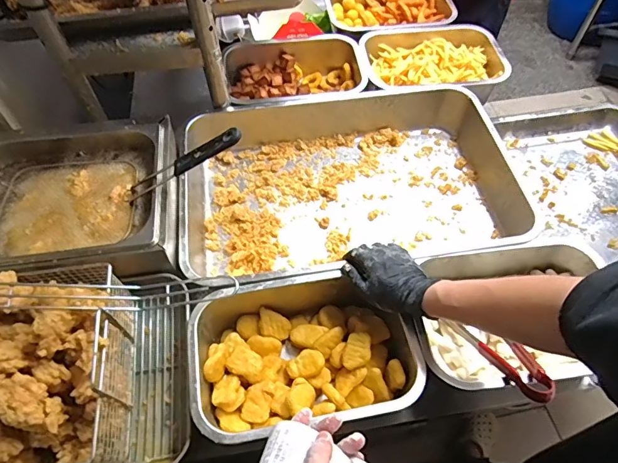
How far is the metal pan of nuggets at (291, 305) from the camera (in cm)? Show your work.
Endpoints: (188, 378), (414, 332)
Real size ≈ 33.9 cm
Size in the image = √((414 − 188)² + (378 − 332)²) = 231 px
Focal length ≈ 440 px
Depth = focal length × real size / size in the image = 440 × 33.9 / 231 = 64.6 cm
